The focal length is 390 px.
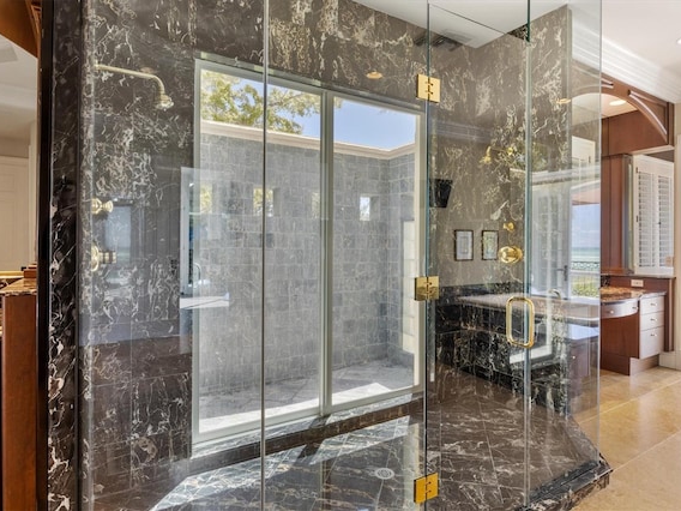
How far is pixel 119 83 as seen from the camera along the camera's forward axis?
1.89 metres

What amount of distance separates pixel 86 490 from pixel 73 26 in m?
1.79

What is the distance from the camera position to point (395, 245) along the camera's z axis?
3.44 meters

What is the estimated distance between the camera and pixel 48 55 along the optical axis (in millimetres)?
1389

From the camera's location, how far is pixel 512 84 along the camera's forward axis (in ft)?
9.94

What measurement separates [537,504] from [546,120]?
8.01 ft

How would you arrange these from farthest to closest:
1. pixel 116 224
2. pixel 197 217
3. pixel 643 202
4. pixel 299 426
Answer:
1. pixel 643 202
2. pixel 299 426
3. pixel 197 217
4. pixel 116 224

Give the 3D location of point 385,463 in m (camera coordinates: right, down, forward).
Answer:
(0.29, 1.33, 2.47)

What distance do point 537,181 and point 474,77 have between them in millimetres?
999

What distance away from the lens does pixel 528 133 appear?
286cm

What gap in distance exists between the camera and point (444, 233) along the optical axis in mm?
3045

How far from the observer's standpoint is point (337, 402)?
314 centimetres

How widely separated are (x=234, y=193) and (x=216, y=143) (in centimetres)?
35

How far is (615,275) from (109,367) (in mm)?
5181

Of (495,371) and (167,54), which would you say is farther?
(495,371)

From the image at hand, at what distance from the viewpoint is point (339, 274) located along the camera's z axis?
3.33 m

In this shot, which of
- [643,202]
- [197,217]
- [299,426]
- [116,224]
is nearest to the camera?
[116,224]

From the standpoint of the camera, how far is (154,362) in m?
2.12

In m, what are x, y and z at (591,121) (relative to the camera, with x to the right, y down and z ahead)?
(1.78, -0.95, 2.72)

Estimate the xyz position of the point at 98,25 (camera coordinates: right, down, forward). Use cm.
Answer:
(-110, -105, 181)

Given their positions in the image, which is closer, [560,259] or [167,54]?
[167,54]

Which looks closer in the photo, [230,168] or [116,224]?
[116,224]

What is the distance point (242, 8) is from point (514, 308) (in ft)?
8.56
